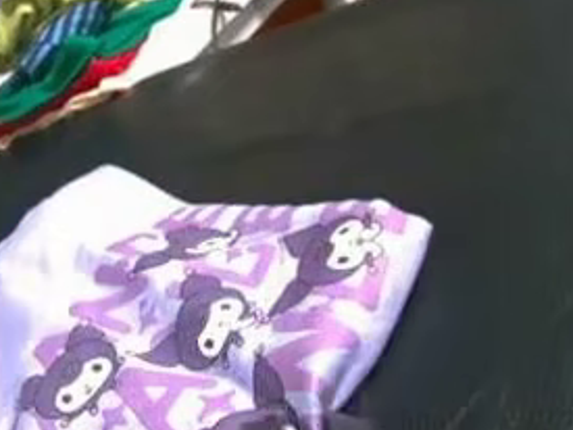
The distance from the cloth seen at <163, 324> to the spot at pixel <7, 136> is 0.667 m.
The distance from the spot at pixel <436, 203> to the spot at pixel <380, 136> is 0.087 m.
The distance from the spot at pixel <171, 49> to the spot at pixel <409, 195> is 0.576 m.
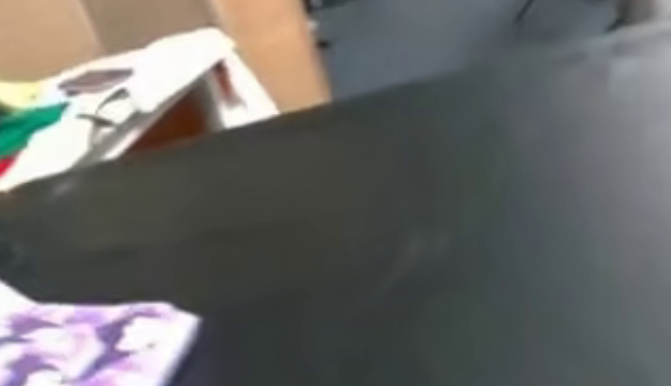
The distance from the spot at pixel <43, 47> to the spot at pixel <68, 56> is 0.087 m.
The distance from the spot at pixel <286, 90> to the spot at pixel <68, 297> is 2.307 m.
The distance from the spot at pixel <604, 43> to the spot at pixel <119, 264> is 0.425 m.
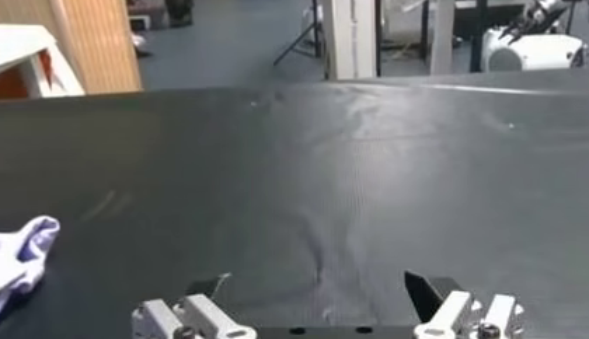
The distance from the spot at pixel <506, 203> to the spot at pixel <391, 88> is 0.254 m.
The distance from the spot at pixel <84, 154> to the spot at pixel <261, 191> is 0.212 m.
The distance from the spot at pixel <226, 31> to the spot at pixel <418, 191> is 4.488 m.
